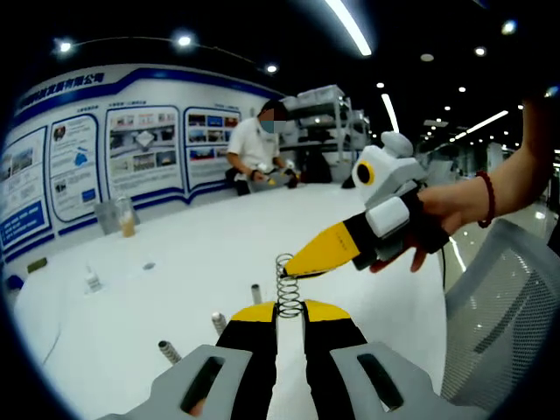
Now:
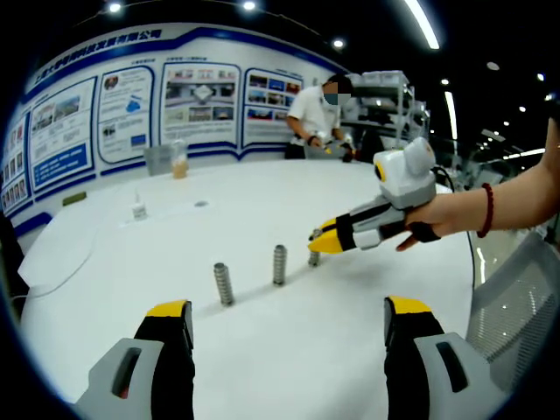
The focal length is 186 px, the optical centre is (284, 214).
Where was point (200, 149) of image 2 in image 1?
[149, 198]
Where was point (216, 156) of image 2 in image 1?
[165, 203]
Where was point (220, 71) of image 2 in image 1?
[159, 114]
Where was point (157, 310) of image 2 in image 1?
on the gripper
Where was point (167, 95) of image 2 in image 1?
[111, 145]
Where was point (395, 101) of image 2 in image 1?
[332, 116]
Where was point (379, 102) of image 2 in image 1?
[318, 120]
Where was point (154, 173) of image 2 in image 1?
[108, 230]
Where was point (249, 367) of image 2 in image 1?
out of view
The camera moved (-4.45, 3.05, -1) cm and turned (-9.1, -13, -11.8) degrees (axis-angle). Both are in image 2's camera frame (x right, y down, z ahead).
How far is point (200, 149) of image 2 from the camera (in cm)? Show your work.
In image 1: (149, 198)
Lens distortion: too large to triangulate
Depth by eye ≈ 193.4 cm
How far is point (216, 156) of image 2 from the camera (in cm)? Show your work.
In image 1: (165, 203)
Lens distortion: too large to triangulate
Depth by eye ≈ 209.3 cm
